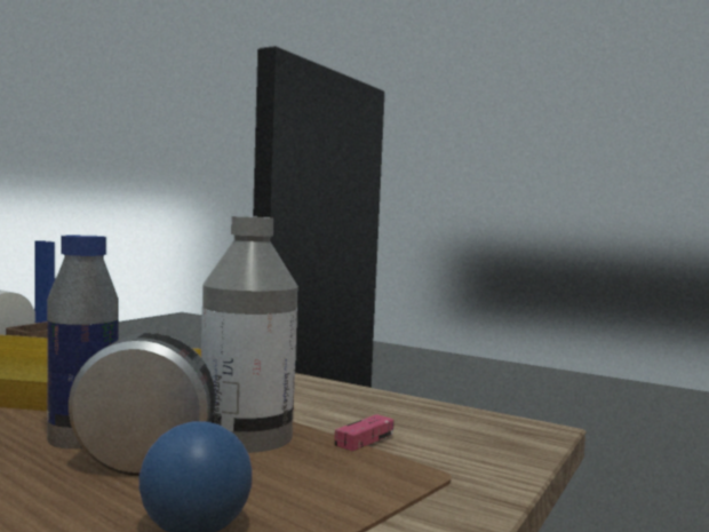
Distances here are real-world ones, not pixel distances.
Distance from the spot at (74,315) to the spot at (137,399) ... 8 cm
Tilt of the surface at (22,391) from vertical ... 0°
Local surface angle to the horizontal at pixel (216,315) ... 89°
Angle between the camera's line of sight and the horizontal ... 4°
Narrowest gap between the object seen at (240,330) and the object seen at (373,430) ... 3 cm
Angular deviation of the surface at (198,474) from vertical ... 27°
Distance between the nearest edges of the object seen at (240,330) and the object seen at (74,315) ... 6 cm
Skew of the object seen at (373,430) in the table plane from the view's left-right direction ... 52°
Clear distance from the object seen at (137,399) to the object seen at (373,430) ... 9 cm
